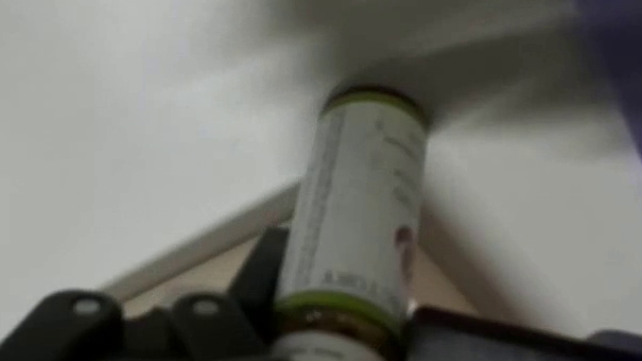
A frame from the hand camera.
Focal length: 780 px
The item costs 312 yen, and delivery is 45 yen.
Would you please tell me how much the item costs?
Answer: The item costs 312 yen.
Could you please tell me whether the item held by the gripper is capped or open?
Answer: It looks capped.
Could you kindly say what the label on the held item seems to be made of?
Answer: The label seems to be made of printed paper or thin plastic film.
Which object has the greater depth, pixel [127, 89] or the white-labelled cylindrical bottle at pixel [358, 196]?
Answer: pixel [127, 89]
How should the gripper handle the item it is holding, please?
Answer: Please grip it gently but firmly around its sides, as its rounded shape could roll or slip.
